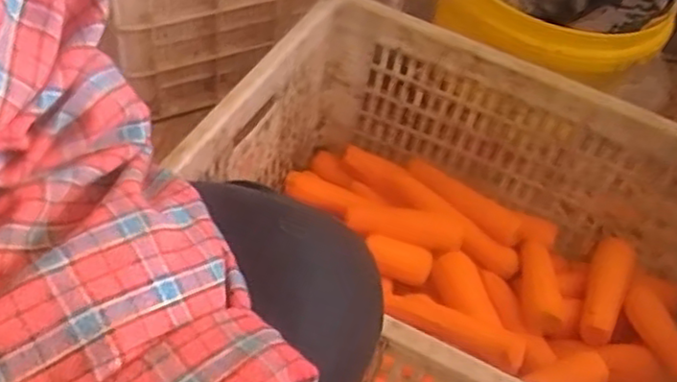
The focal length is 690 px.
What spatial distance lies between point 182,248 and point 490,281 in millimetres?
553

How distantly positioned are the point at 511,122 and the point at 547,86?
56 mm

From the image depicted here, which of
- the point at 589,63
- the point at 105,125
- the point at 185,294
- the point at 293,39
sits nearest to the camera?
the point at 185,294

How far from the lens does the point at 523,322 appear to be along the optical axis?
0.706m

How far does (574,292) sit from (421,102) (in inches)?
10.23

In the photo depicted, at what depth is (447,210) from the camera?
740mm

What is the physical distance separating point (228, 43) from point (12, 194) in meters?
0.671

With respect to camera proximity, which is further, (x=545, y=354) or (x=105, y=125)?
(x=545, y=354)

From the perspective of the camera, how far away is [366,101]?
2.490 feet

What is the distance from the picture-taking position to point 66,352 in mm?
179

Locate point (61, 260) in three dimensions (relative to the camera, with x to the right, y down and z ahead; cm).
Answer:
(-7.7, 1.9, 19.0)

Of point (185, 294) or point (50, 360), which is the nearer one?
point (50, 360)

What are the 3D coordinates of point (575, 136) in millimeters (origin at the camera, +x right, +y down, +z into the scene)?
(232, -53, 671)

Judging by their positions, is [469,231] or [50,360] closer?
[50,360]

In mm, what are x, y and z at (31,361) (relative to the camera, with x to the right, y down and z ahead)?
(-79, 44, 176)

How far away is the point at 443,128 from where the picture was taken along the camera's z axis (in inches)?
29.24

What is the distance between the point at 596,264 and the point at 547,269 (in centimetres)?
5.6

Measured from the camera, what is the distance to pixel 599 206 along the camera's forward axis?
2.386 feet

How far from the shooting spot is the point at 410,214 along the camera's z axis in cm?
73.7

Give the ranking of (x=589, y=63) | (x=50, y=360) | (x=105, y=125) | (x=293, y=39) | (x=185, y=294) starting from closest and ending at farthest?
(x=50, y=360) → (x=185, y=294) → (x=105, y=125) → (x=293, y=39) → (x=589, y=63)

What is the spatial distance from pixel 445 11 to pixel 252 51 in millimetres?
263

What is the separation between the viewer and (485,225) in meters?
0.741

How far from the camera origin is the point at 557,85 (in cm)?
64.3
